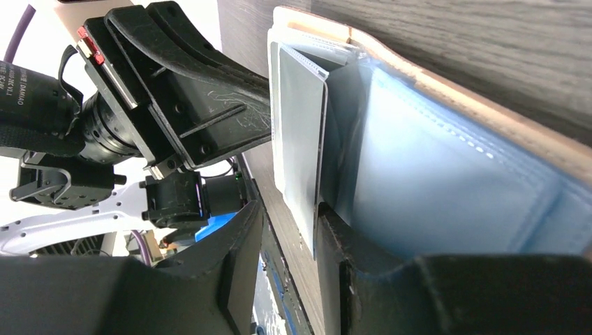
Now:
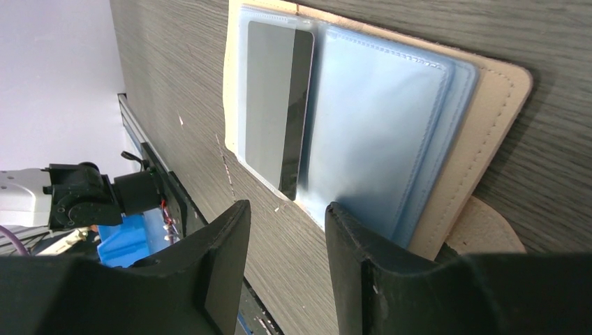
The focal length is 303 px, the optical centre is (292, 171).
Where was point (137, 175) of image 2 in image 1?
[226, 178]
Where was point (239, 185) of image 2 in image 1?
hidden
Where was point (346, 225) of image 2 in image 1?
on the gripper
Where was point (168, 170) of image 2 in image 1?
[251, 177]
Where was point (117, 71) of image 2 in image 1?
hidden
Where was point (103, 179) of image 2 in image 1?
[197, 179]
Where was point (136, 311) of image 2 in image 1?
on the gripper
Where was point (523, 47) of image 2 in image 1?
out of view
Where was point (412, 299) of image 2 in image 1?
on the gripper
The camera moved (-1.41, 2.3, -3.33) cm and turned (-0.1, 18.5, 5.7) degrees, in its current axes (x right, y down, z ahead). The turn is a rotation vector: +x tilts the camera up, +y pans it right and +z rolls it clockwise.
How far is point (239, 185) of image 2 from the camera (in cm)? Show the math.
Match in image 1: hidden, so can't triangulate
Estimated depth ≈ 24.9 cm
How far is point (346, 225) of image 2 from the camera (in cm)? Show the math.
Match in image 1: it moves with the camera, so can't triangulate
Estimated depth ≈ 10.5 cm
